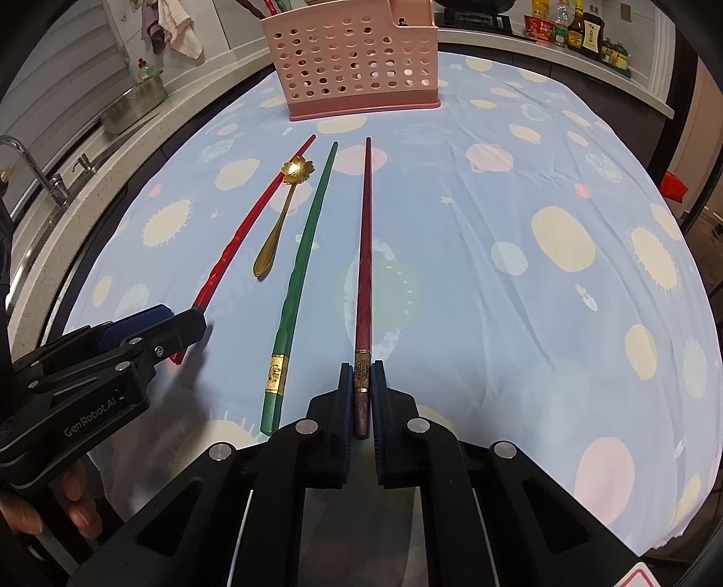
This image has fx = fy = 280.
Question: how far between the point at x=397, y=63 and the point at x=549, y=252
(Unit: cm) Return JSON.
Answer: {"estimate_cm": 24.9}

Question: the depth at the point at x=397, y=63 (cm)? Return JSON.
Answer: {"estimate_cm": 21.5}

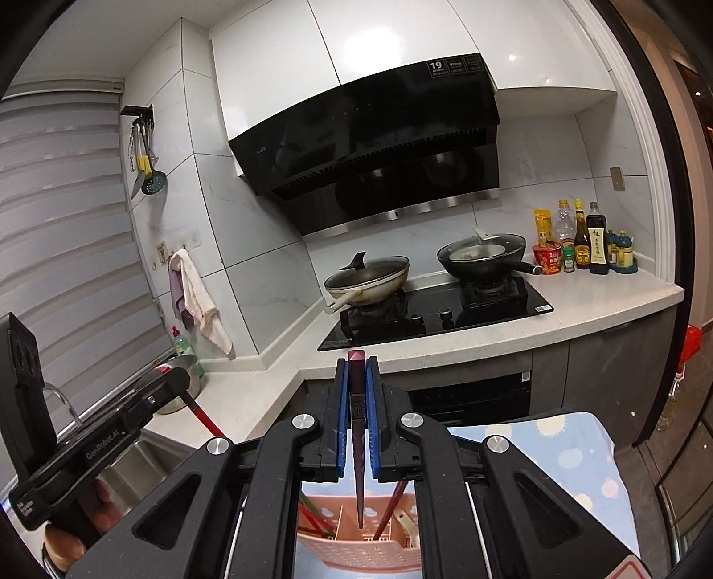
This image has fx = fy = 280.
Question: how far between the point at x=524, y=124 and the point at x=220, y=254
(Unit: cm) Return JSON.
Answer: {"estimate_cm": 131.4}

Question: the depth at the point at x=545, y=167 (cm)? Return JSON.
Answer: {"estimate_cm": 90.3}

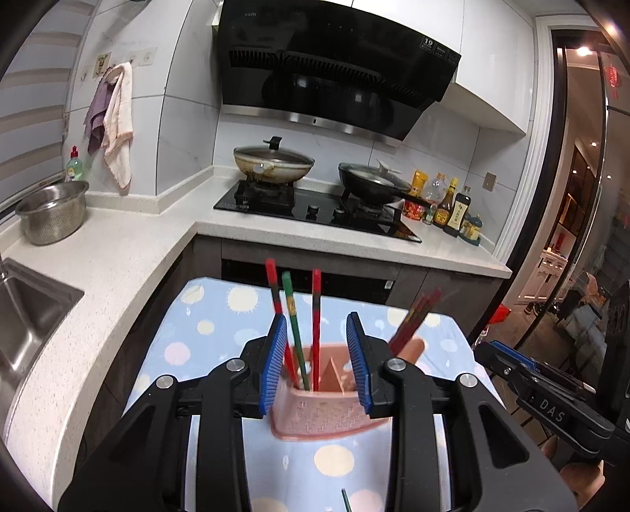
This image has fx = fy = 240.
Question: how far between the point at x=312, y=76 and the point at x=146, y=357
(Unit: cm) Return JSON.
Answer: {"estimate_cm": 107.2}

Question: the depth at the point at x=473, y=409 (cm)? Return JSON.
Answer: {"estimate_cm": 5.1}

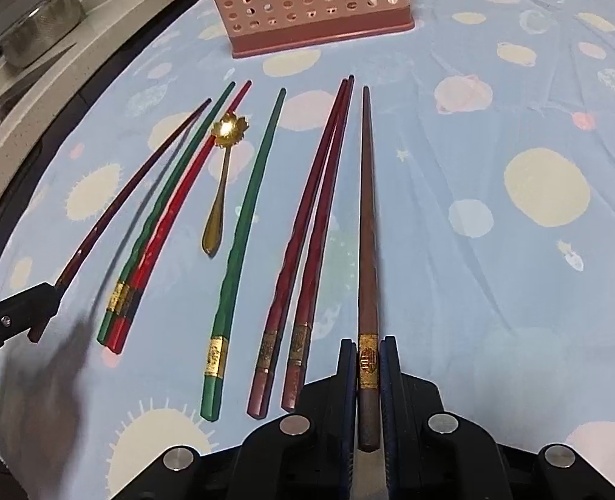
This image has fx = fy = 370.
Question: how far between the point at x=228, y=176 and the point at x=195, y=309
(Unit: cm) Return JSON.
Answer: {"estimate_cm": 9.4}

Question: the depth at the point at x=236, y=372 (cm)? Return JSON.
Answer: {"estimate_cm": 16.7}

